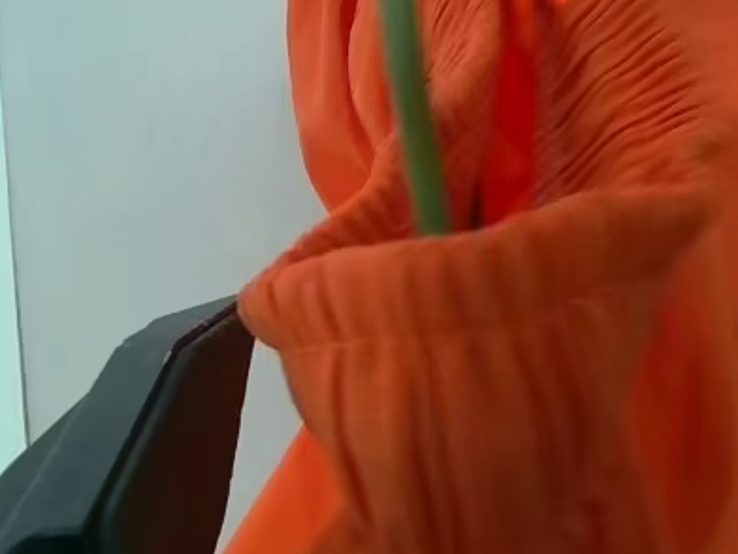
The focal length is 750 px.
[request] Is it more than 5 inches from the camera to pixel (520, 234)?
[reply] no
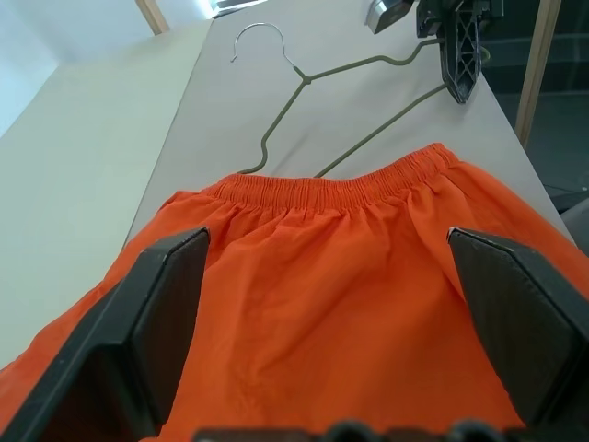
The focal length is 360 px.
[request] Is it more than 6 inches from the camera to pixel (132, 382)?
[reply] no
